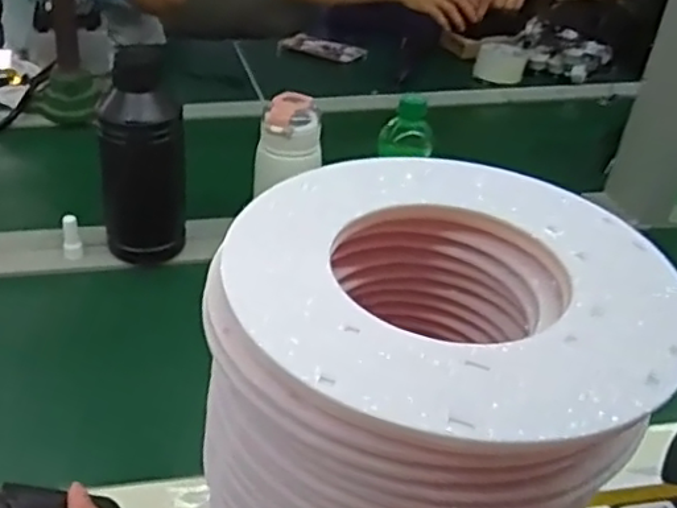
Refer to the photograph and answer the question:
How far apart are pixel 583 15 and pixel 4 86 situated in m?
1.06

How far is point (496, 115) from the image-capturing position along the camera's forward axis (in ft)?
4.43

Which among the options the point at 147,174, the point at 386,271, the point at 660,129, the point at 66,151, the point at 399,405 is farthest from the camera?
the point at 66,151

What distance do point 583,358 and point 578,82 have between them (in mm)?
1176

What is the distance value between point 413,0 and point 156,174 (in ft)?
2.72

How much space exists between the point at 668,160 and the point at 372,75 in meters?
0.57

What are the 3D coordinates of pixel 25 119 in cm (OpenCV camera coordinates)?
(-46.5, -20.1, 108.0)

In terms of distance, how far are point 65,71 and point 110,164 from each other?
15.84 inches

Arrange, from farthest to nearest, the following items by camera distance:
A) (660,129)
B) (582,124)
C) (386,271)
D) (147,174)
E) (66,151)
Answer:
(582,124) > (66,151) > (660,129) > (147,174) > (386,271)

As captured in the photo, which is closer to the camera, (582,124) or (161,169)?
(161,169)

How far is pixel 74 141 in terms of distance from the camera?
1.09m

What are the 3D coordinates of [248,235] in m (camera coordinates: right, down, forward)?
(-0.042, -0.008, 0.346)

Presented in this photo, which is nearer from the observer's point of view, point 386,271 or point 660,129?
point 386,271

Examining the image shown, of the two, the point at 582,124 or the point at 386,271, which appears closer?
the point at 386,271

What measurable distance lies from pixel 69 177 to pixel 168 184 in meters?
0.40

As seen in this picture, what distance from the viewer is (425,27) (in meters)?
1.44

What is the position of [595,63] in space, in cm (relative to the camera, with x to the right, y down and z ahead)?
(43.9, -33.0, 140.5)

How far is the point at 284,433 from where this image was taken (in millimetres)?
311

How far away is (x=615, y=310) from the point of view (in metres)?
0.33

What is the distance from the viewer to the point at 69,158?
3.618ft

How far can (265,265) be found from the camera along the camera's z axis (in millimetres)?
331

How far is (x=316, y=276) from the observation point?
330 millimetres

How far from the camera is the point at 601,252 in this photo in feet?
1.20
